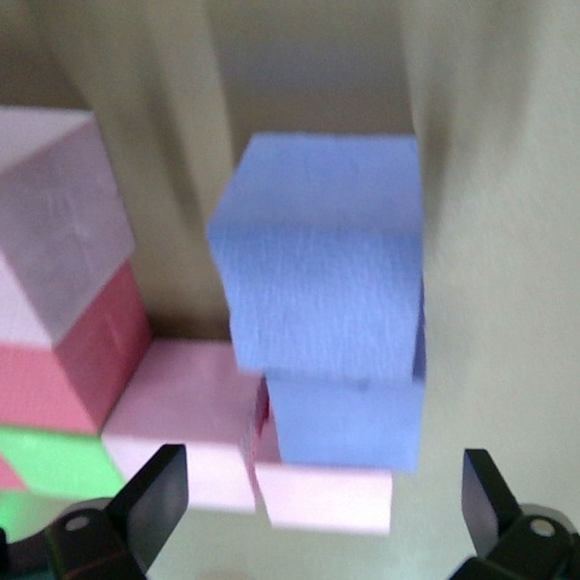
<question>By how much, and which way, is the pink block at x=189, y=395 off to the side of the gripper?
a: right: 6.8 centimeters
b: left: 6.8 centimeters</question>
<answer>b: left: 6.8 centimeters</answer>
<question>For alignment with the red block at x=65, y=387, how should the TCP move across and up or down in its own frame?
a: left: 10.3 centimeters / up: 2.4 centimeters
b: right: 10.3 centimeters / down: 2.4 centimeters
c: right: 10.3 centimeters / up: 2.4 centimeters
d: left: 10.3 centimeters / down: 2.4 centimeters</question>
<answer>a: left: 10.3 centimeters / up: 2.4 centimeters</answer>
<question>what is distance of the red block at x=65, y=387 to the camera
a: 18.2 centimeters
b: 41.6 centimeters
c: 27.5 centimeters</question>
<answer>a: 18.2 centimeters</answer>
